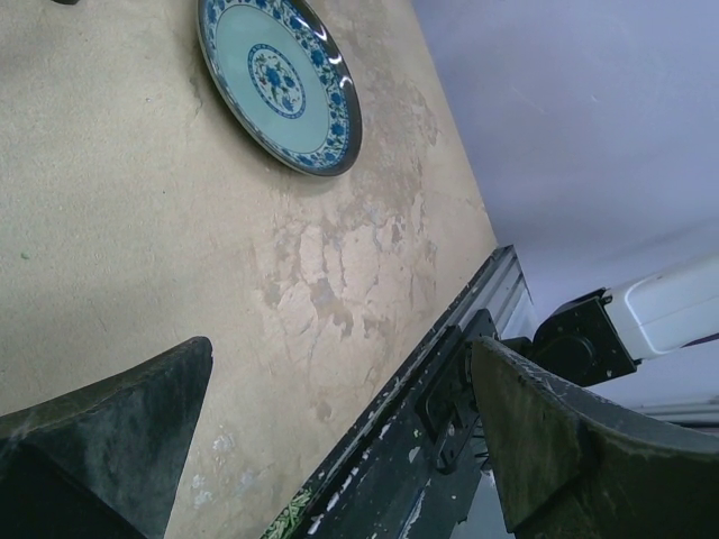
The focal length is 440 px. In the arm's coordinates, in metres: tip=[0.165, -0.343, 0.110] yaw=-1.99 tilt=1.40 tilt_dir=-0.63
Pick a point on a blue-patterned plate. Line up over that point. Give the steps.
Blue-patterned plate: at (278, 67)
Where the gripper would land: (179, 386)
Offset right in the picture ~ 0.020 m
Offset up in the picture ~ 0.227 m
Picture right, in the arm's axes = (cos(yaw), sin(yaw)) = (cos(-1.99), sin(-1.99)) = (-0.407, -0.913)
Picture up, in the arm's axes = (-sin(yaw), cos(yaw)) = (0.913, -0.407)
Move = offset right * picture right + offset up * picture up = 0.020 * (-0.407, -0.913) + 0.227 * (0.913, -0.407) = (0.199, -0.111) m
Goal = tip + move = (0.165, -0.343) + (0.199, -0.111) = (0.364, -0.454) m
Distance to move = sqrt(0.199**2 + (-0.111)**2) = 0.228 m
Lined up to begin with (within 0.02 m)? 0.228 >= 0.02, so no
